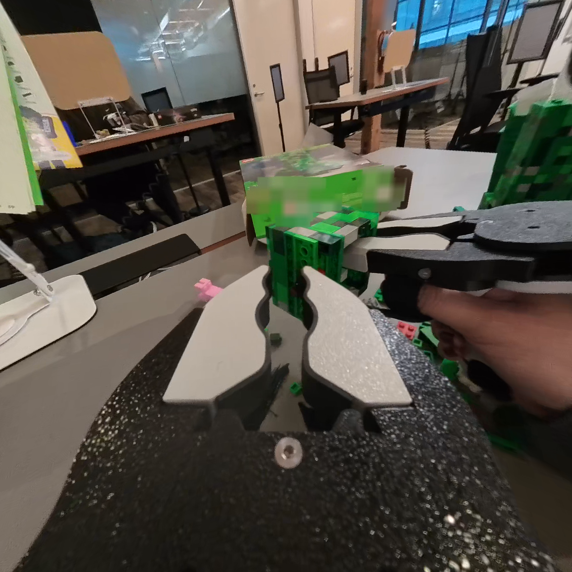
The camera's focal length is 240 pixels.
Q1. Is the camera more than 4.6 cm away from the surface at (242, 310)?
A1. yes

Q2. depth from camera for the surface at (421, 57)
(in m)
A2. approximately 3.952 m

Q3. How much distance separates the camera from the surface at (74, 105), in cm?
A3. approximately 110.0 cm

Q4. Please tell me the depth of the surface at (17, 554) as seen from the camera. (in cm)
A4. approximately 14.2 cm

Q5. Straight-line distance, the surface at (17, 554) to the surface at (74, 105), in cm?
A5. approximately 159.6 cm

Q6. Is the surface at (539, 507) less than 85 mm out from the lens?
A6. no

